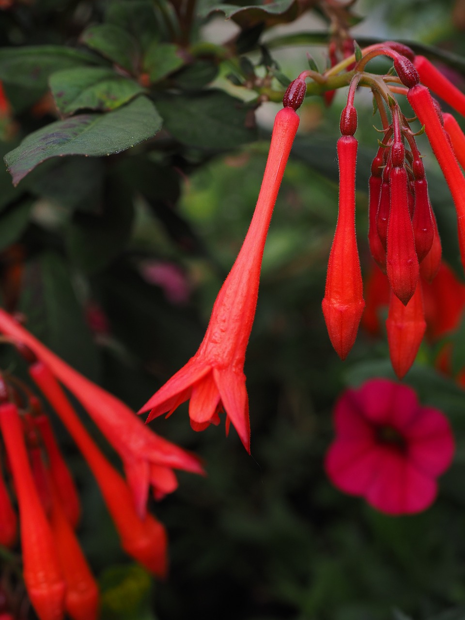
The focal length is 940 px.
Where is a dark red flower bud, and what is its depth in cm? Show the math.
Location: (401, 240)
Endpoints: (397, 168), (403, 303)
Size in pixels = sqrt((403 - 397)**2 + (303 - 168)**2) = 135 px
True size ~ 2.2 cm
Distance = focal length * true size / size in pixels = 940 * 2.2 / 135 = 15.3 cm
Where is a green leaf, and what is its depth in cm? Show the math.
Location: (86, 136)
Endpoints: (6, 160), (158, 114)
Size in pixels = sqrt((158 - 6)**2 + (160 - 114)**2) = 159 px
True size ~ 2.7 cm
Distance = focal length * true size / size in pixels = 940 * 2.7 / 159 = 16.0 cm
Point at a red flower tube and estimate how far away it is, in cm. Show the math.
Location: (234, 309)
Endpoints: (196, 427), (303, 83)
Size in pixels = sqrt((303 - 196)**2 + (427 - 83)**2) = 360 px
True size ~ 6.1 cm
Distance = focal length * true size / size in pixels = 940 * 6.1 / 360 = 15.9 cm
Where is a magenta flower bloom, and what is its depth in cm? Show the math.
Location: (388, 447)
Endpoints: (360, 387), (420, 510)
Size in pixels = sqrt((420 - 360)**2 + (510 - 387)**2) = 137 px
True size ~ 3.7 cm
Distance = focal length * true size / size in pixels = 940 * 3.7 / 137 = 25.4 cm
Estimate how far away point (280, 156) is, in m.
0.159
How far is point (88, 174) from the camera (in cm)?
22.0
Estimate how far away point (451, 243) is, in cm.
23.4
